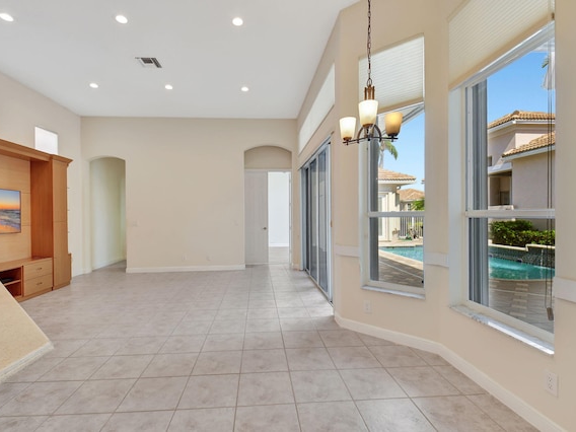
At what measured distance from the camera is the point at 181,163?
23.0 feet

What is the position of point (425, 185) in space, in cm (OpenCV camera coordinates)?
(134, -30, 293)

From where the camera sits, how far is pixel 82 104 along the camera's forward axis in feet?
19.9

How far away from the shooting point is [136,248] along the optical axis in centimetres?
688

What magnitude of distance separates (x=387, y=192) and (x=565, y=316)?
1864 mm

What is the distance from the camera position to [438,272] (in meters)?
2.83

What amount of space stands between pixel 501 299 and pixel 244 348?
2.35 meters

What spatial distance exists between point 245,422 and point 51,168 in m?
5.65

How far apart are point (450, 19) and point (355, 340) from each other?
3.20m

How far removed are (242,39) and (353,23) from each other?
150 cm

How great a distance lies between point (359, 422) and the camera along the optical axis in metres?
1.96

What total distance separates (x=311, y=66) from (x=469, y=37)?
2.70 m

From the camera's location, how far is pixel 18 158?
496 centimetres

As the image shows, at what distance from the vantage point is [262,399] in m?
2.19

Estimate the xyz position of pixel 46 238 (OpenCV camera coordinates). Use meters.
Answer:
(-4.43, 0.42, 5.25)

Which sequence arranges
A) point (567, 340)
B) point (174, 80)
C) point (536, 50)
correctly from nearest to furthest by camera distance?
point (567, 340)
point (536, 50)
point (174, 80)

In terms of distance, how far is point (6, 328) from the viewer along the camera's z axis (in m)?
1.23

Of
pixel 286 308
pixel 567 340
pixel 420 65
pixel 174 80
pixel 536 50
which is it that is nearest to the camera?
pixel 567 340

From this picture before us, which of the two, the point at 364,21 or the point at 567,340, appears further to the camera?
the point at 364,21

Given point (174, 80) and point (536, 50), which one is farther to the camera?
point (174, 80)

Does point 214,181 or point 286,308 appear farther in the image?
point 214,181

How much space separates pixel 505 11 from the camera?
7.13 feet

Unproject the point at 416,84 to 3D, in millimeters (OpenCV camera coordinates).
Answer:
(1291, -1325, 3014)
